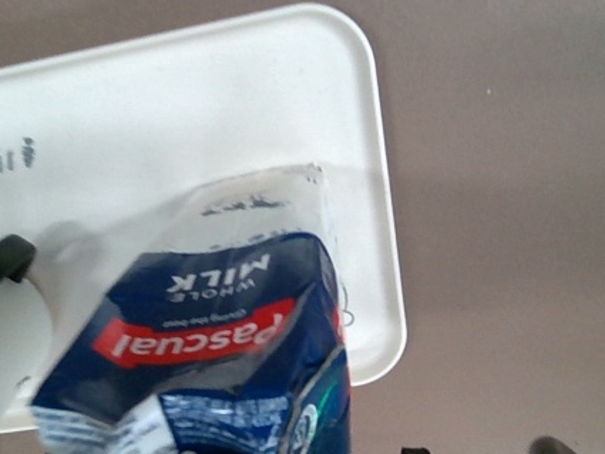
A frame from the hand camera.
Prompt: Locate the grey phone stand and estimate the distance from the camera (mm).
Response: I can't spot any grey phone stand.

Prompt: what is distance of pixel (90, 151) to the camera
Give it in mm. Tell me briefly.
Response: About 302 millimeters.

